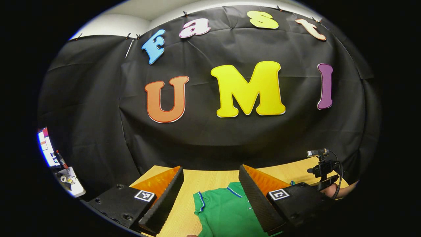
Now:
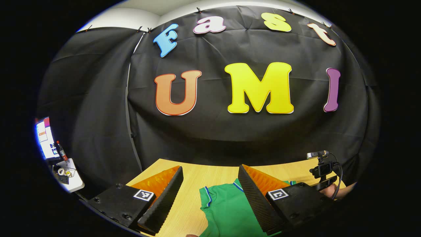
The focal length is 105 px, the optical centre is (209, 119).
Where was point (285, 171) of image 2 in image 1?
[282, 173]
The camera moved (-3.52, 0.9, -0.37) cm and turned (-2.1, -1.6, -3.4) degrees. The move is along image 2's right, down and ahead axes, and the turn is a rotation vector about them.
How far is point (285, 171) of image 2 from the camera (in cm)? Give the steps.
Same point in image 1: (282, 173)
Lens distortion: too large to triangulate
Estimated depth ≈ 35.0 cm
